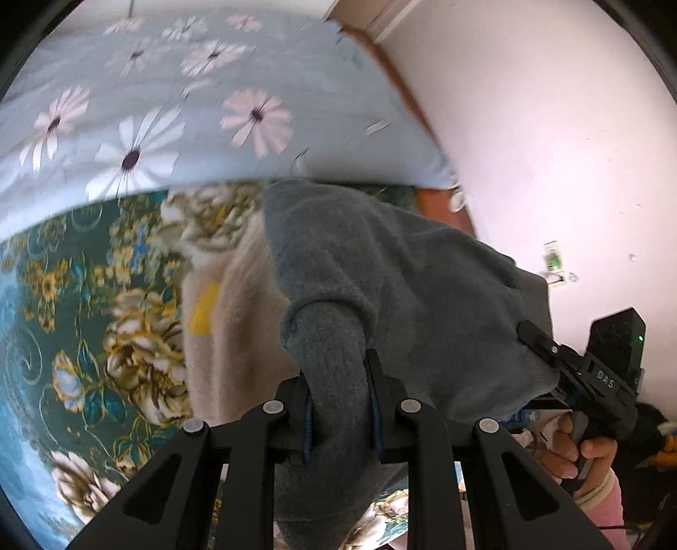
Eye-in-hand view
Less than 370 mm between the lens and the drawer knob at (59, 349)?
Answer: Drawer knob not visible
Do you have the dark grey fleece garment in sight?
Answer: Yes
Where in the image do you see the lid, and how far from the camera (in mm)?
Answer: No lid in view
